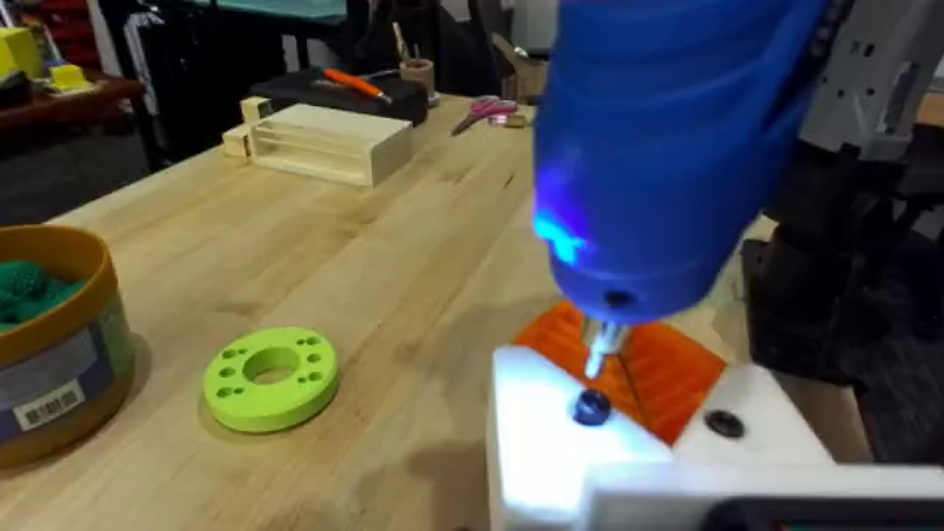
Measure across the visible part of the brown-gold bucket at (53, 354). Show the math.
Physical size ≈ 14.6 cm
Edges: (67, 227), (67, 447)
Size in the image = 447 − 227 = 220 px
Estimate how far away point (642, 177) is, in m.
0.083
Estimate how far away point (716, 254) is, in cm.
9.3
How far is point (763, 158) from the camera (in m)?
0.083
